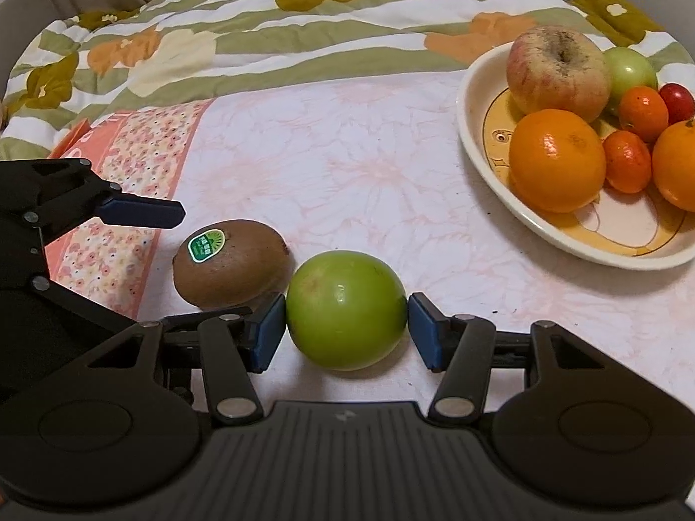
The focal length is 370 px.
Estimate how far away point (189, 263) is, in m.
0.182
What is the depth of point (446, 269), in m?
0.193
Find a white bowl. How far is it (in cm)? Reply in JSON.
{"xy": [632, 232], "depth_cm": 17.4}
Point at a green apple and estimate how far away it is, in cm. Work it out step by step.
Position in the image: (345, 300)
Opposite edges: (286, 310), (406, 310)
Size in pixels = 406 - 286 = 120 px
Physical size: about 4.4 cm
Distance = focal length * physical size / size in pixels = 370 * 4.4 / 120 = 13.6 cm
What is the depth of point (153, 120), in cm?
32.8
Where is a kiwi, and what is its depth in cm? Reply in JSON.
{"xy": [232, 262], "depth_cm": 18.0}
